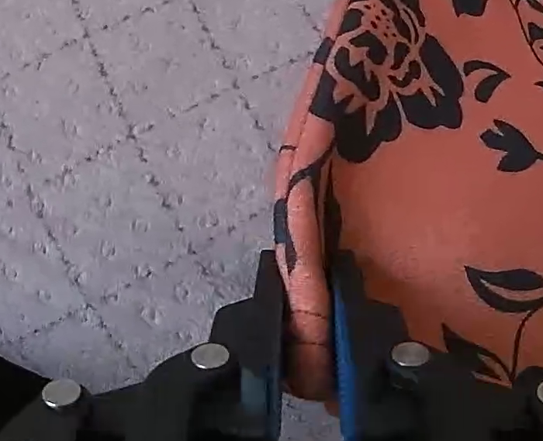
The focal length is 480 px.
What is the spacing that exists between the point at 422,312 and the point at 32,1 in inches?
6.36

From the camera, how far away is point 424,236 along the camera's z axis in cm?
13.6

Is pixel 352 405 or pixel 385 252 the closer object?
pixel 352 405

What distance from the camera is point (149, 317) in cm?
12.7

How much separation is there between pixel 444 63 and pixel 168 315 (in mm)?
122

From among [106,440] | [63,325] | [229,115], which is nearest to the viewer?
[106,440]

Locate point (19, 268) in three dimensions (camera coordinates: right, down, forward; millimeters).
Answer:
(-70, 16, 121)

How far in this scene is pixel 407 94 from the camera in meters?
0.145

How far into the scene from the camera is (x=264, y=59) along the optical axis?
151 millimetres

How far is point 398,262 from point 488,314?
0.035m

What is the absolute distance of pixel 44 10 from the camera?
0.138 metres

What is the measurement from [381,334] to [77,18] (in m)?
0.133

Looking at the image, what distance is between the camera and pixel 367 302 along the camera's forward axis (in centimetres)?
10.0

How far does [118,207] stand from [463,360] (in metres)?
0.109

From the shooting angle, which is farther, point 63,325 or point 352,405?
point 63,325

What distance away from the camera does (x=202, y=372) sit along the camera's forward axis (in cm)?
7.9

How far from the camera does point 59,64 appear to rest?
0.136 m

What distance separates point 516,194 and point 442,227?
1.30 inches

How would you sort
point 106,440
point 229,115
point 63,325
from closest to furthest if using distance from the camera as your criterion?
point 106,440, point 63,325, point 229,115

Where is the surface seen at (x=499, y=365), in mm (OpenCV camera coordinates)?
(69, 48, 133)

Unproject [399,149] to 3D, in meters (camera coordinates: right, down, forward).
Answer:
(0.039, -0.021, 0.141)

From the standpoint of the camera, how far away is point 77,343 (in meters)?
0.120

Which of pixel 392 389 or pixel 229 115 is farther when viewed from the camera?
pixel 229 115
